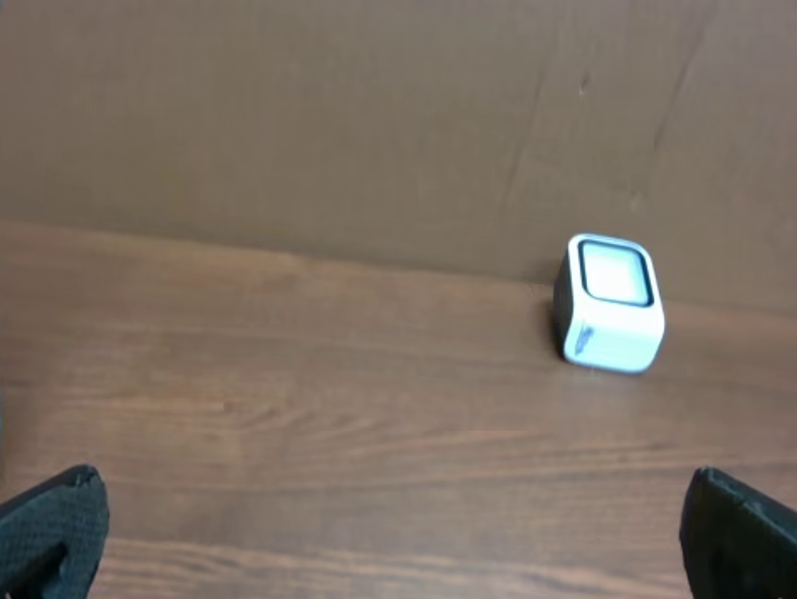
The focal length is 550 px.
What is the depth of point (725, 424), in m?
0.500
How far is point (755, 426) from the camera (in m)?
0.505
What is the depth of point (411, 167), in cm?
60.8
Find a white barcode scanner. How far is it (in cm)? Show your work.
Pixel: (607, 300)
Edges: (553, 295), (661, 310)
Size in the image = sqrt((661 - 553)**2 + (310 - 295)**2) = 109 px
Actual size ~ 10.6 cm
Depth = focal length * actual size / size in the image = 550 * 10.6 / 109 = 53.5 cm
